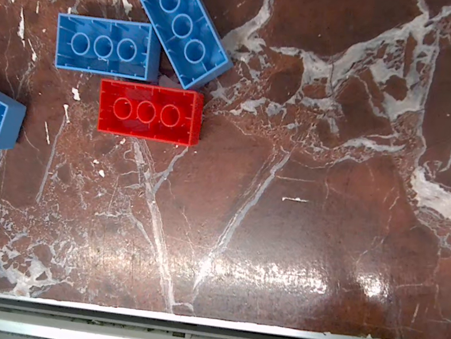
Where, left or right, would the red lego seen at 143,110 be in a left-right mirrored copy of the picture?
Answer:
right
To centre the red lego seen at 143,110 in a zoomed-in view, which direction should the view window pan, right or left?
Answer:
left
